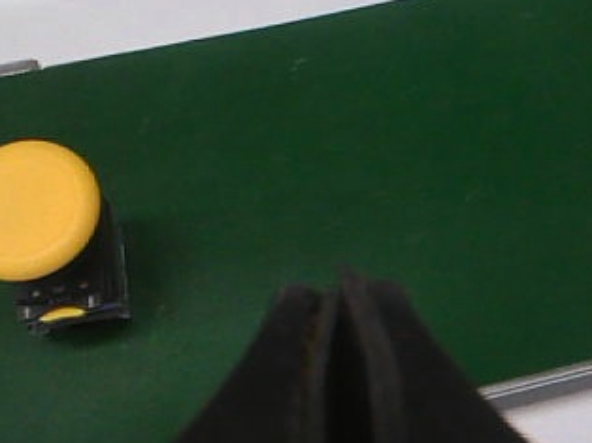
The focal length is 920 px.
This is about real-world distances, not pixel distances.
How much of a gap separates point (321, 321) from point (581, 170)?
0.784 feet

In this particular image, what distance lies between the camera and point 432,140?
329 mm

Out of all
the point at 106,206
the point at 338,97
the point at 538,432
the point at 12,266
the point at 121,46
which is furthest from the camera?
the point at 121,46

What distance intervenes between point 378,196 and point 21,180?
4.79 inches

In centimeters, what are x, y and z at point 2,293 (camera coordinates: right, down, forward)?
(-9.6, 2.3, 31.4)

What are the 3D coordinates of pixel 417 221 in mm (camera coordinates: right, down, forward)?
(42, 0, 320)

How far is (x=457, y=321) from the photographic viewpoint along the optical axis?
1.013 ft

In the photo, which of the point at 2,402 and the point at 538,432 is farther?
the point at 538,432

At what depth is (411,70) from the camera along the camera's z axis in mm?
338

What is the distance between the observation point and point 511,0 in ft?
1.137

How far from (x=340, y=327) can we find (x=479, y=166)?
222 millimetres

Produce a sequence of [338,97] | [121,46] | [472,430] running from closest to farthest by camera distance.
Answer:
[472,430], [338,97], [121,46]

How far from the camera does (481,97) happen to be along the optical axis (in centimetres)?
33.4

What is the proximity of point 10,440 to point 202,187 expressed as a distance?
0.327 ft

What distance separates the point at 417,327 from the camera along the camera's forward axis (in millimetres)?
104

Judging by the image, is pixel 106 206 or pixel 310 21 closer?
pixel 106 206

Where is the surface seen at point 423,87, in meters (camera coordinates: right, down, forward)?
(0.047, -0.049, 0.336)

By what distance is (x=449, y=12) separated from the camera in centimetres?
34.5

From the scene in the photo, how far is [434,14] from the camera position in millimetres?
345

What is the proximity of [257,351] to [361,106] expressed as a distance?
0.241m

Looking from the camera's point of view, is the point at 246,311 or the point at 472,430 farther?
the point at 246,311

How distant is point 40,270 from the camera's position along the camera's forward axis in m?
0.258

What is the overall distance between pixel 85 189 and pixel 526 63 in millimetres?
171
